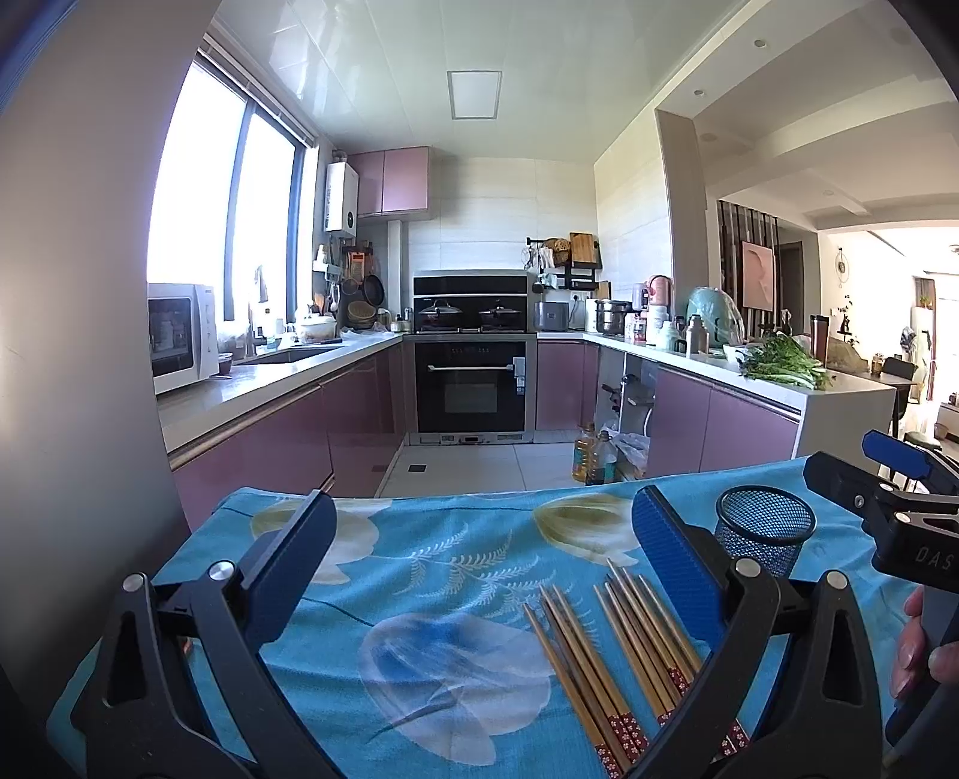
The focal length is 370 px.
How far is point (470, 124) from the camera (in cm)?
209.5
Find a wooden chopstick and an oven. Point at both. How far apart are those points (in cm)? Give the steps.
Wooden chopstick: at (557, 664), depth ≈ 19.6 cm
Oven: at (474, 385), depth ≈ 251.7 cm
Offset across the image ≈ 23.2 cm
Depth offset = 251.7 − 19.6 = 232.1 cm
Distance = √(offset across the image² + depth offset²) = √(23.2² + 232.1²) = 233.3 cm
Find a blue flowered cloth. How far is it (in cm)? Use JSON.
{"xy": [407, 658], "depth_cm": 20.1}
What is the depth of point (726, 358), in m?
1.152
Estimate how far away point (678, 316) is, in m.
1.770
